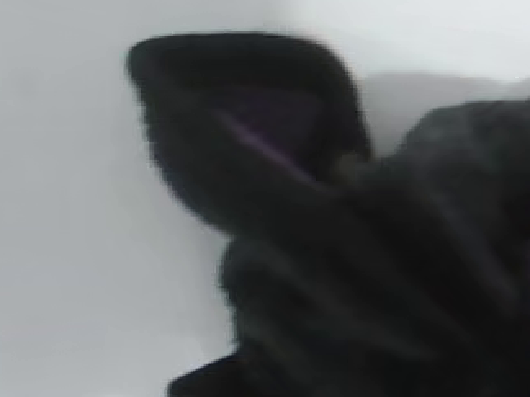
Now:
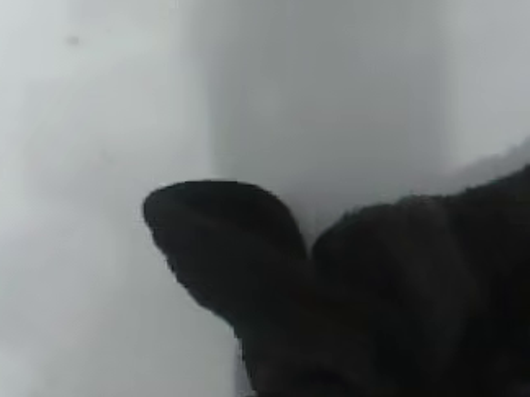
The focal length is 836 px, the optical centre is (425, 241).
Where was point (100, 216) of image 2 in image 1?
out of view
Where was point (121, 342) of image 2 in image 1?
out of view
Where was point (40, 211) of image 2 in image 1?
out of view
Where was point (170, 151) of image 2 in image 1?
out of view
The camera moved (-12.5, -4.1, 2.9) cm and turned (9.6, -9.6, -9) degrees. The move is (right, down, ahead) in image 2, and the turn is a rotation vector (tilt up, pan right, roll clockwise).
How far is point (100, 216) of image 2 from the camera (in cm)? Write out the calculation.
Match in image 1: out of view, so can't triangulate
Estimated depth ≈ 18.2 cm
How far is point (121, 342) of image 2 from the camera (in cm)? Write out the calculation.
Match in image 1: out of view, so can't triangulate
Estimated depth ≈ 18.0 cm
